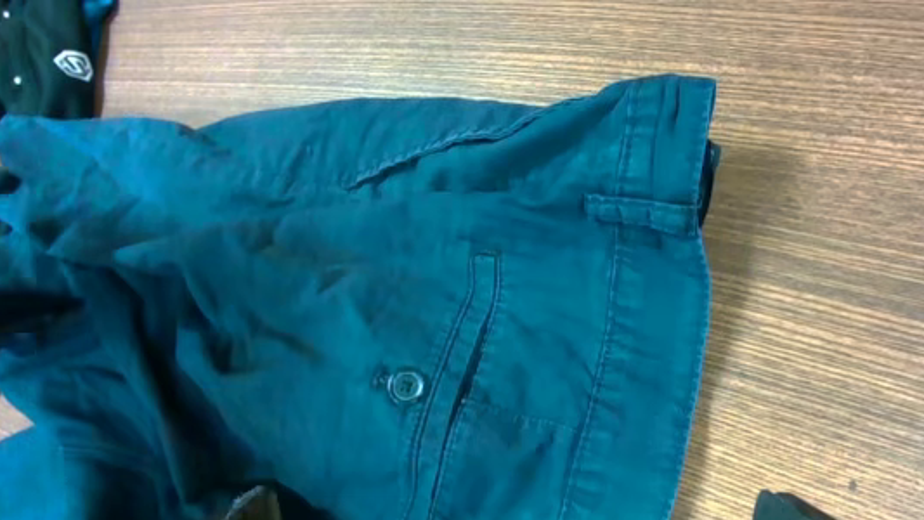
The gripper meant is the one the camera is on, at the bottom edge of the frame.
how far is the buttoned welt pocket at (442, 390) off the gripper centerline, left or right?
Answer:
Just about 3.8 cm to the left.
How far must I push the gripper forward so the fingertips line up with the buttoned welt pocket at (442, 390)?
Answer:
About 13.5 cm along the axis.
